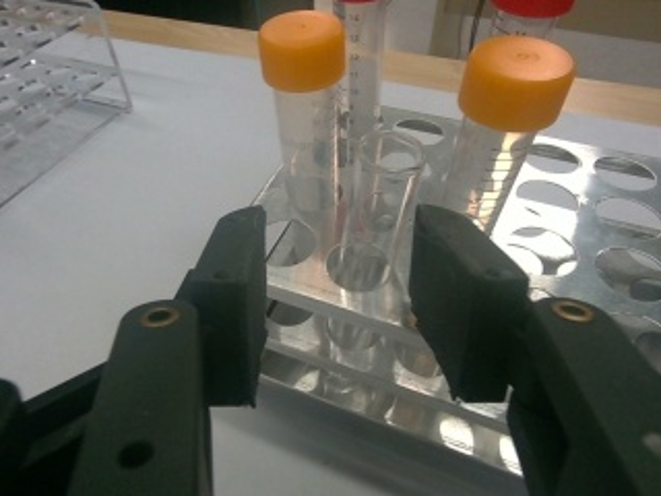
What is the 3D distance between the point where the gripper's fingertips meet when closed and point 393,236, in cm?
2.0

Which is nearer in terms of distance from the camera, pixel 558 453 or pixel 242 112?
pixel 558 453

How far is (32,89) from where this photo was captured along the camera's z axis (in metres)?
0.258

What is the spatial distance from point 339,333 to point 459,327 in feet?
0.207

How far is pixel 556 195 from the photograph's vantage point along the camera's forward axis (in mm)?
148

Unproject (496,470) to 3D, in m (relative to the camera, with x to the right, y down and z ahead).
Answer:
(0.058, 0.077, 0.159)

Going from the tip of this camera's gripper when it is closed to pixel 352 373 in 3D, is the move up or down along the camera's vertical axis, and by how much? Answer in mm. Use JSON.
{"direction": "down", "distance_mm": 33}

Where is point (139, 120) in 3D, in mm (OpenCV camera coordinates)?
(-136, -90, 311)

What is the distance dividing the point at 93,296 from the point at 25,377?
0.145 feet

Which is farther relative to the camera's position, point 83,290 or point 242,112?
point 242,112

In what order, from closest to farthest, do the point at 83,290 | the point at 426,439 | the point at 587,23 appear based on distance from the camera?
the point at 426,439
the point at 83,290
the point at 587,23

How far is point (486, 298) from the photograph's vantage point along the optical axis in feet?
0.248

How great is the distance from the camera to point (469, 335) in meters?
0.078

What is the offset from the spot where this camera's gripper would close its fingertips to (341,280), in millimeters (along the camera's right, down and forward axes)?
(0, 2, 10)

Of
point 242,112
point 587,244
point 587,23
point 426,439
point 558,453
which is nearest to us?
point 558,453

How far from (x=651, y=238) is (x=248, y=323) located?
12.0 centimetres

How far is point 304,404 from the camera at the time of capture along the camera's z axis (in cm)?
17.5

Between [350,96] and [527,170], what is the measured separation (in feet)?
0.218

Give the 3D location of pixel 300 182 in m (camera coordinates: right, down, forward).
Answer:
(-0.009, -0.019, 0.131)

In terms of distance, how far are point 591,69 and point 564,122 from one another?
6.333 ft

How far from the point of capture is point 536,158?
0.163 m

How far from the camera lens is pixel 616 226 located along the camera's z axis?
0.450ft

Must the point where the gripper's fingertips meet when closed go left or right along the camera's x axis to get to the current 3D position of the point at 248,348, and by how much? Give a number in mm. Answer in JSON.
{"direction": "left", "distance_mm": 18}

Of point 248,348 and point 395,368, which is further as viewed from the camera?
point 395,368

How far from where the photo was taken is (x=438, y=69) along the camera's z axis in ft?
1.337

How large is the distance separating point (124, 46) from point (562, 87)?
16.32 inches

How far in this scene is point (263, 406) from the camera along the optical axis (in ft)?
0.571
